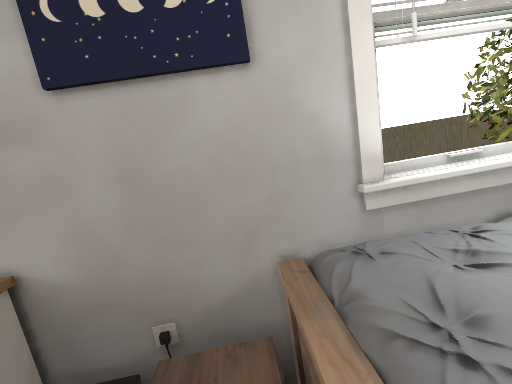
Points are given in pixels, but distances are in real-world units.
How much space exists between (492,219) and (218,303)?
110.7 centimetres

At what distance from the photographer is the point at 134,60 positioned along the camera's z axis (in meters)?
0.721

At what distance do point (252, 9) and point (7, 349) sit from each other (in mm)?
1301

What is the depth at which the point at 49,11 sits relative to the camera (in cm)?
68.1

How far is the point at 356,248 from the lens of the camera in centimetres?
75.7

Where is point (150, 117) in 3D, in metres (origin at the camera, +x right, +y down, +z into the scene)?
(-0.335, -0.237, 0.771)

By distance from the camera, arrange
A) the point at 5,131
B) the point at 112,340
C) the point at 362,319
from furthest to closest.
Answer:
the point at 112,340 > the point at 5,131 > the point at 362,319

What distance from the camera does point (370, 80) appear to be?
31.47 inches

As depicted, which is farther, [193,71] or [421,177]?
[421,177]

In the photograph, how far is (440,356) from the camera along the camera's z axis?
38.2cm

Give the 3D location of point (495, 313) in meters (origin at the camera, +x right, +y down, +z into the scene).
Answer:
(0.412, 0.209, 0.417)

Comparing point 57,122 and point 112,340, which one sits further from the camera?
point 112,340

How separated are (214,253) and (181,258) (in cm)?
11.6

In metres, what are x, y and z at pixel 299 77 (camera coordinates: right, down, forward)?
(0.142, -0.375, 0.794)

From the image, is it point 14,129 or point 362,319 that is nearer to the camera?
point 362,319

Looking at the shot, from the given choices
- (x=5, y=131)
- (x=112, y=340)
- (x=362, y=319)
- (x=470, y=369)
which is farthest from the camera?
(x=112, y=340)

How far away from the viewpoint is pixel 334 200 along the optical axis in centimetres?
87.4

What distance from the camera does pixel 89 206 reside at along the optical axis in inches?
31.37

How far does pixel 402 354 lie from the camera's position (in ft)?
1.310

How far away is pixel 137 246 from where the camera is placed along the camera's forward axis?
833mm

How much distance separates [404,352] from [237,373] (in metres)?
0.482

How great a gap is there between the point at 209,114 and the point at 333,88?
42.1cm

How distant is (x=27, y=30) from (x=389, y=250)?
3.913 feet
